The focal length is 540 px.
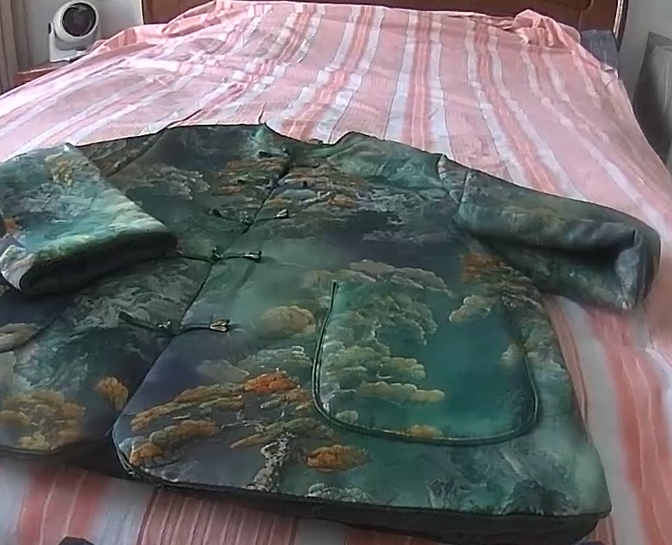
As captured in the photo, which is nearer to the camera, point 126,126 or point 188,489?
point 188,489

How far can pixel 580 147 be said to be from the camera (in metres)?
0.98

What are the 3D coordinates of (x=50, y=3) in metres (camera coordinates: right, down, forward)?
(-1.392, -1.448, 2.193)

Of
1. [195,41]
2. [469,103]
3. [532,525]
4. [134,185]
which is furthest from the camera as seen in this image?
[195,41]

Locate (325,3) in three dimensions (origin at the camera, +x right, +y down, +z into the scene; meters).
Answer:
(-0.038, -1.085, 1.944)

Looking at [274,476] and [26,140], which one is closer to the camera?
[274,476]

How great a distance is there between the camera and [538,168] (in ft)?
2.73

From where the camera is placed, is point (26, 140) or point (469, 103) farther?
point (469, 103)

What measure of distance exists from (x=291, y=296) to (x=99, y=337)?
0.14 meters

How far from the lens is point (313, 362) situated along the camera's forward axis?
0.34 metres

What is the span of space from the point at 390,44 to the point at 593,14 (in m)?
0.92

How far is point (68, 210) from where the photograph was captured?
0.48 metres

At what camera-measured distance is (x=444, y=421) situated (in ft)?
0.99

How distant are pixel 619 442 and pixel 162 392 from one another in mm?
313

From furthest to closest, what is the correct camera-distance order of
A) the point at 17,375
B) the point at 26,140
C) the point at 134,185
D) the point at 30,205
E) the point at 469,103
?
the point at 469,103 > the point at 26,140 > the point at 134,185 > the point at 30,205 > the point at 17,375

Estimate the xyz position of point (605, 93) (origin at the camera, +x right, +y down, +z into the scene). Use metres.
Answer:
(0.890, -0.645, 1.582)

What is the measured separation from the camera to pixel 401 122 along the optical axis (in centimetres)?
98.0

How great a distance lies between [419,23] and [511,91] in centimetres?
52.5

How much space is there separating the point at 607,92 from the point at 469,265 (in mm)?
1521

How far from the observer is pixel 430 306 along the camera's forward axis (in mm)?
392

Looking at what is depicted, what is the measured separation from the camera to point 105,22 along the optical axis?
2.23m

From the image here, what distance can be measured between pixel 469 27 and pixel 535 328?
1.71 metres

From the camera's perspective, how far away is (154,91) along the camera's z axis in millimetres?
1088
